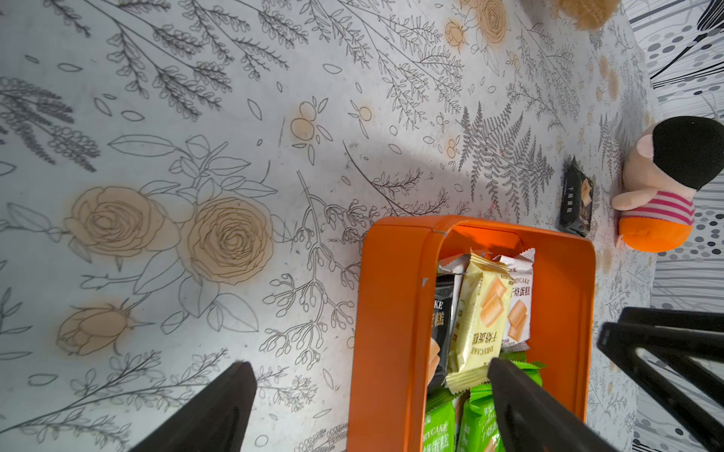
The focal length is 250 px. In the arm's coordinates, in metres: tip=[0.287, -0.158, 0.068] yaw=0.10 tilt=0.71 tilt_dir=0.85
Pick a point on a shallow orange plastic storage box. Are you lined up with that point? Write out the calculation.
Shallow orange plastic storage box: pixel (375, 419)
Spot straight below the gripper: (310, 320)
Offset right in the image ~ 0.026 m
Offset up in the image ~ -0.048 m
Image right, in the arm's axes = (cos(yaw), sin(yaw)) = (cos(0.10), sin(0.10)) = (0.995, 0.100)
Image up, in the arm's axes = (-sin(yaw), cos(yaw)) = (-0.100, 0.995)
Move = offset right * image right + offset up * image up = 0.026 * (0.995, 0.100) + (-0.048) * (-0.100, 0.995) = (0.031, -0.045) m
New position = tip + move = (0.287, -0.158) + (0.031, -0.045) = (0.318, -0.203) m
Length of the move = sqrt(0.031**2 + (-0.045)**2) = 0.055 m
Lined up (within 0.02 m)? 0.055 >= 0.02, so no
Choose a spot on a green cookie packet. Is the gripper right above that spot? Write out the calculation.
Green cookie packet: pixel (441, 421)
Spot straight below the gripper: (310, 320)
Offset right in the image ~ 0.072 m
Offset up in the image ~ -0.063 m
Image right, in the arm's axes = (cos(yaw), sin(yaw)) = (cos(0.10), sin(0.10)) = (0.995, 0.100)
Image up, in the arm's axes = (-sin(yaw), cos(yaw)) = (-0.100, 0.995)
Move = offset right * image right + offset up * image up = 0.072 * (0.995, 0.100) + (-0.063) * (-0.100, 0.995) = (0.078, -0.055) m
New position = tip + move = (0.287, -0.158) + (0.078, -0.055) = (0.365, -0.213) m
Length of the move = sqrt(0.078**2 + (-0.055)**2) = 0.095 m
Lined up (within 0.02 m)? 0.095 >= 0.02, so no
